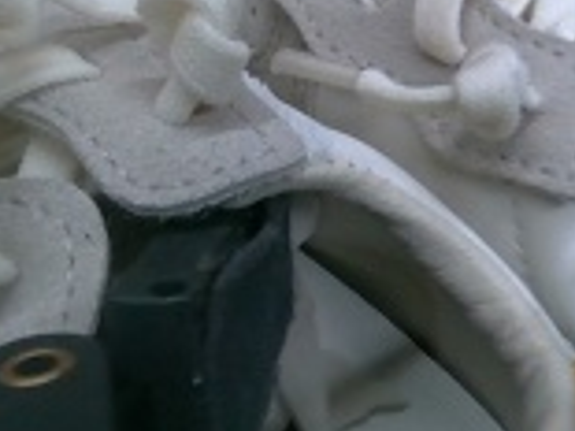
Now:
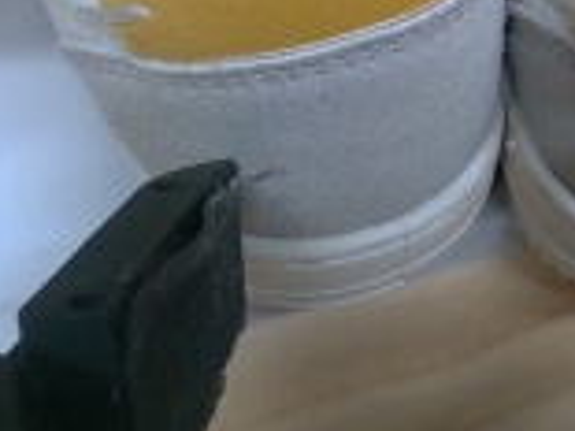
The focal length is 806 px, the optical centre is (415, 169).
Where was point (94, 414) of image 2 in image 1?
on the gripper
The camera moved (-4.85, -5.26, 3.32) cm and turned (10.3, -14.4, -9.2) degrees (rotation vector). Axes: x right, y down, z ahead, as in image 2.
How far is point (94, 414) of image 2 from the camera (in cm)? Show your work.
Same point in image 1: it moves with the camera, so can't triangulate
Depth: about 6.6 cm
